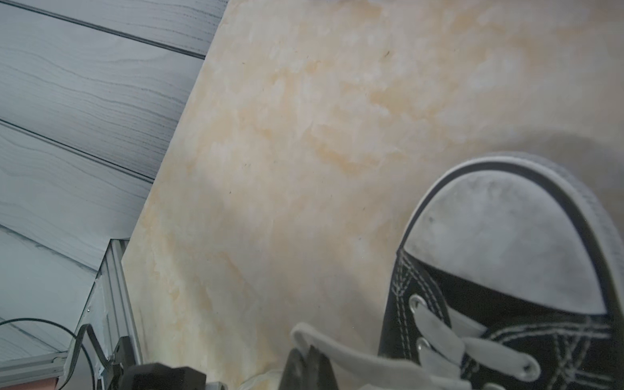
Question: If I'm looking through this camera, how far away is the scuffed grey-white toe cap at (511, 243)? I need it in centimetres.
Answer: approx. 10.3 cm

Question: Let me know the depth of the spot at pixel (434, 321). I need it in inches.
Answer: approx. 4.6 in

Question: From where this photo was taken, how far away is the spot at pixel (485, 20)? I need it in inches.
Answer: approx. 6.2 in

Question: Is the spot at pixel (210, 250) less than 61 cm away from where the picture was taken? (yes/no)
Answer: yes

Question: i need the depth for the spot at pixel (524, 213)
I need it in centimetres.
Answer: approx. 10.2 cm

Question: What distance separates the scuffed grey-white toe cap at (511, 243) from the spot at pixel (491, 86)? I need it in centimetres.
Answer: approx. 9.0 cm

